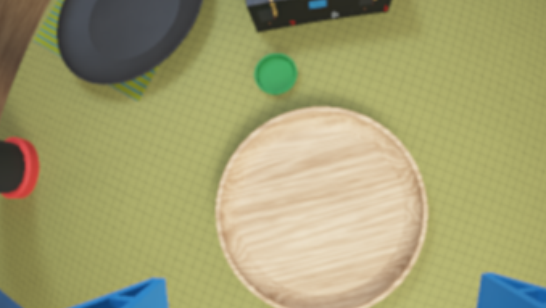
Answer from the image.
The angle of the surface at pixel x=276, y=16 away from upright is 0 degrees.
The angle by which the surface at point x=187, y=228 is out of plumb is 90 degrees.
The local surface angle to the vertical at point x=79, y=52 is 67 degrees.
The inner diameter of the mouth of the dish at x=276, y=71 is 4.6 centimeters.
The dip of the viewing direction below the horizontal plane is 80 degrees.
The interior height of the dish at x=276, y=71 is 0.7 centimeters.
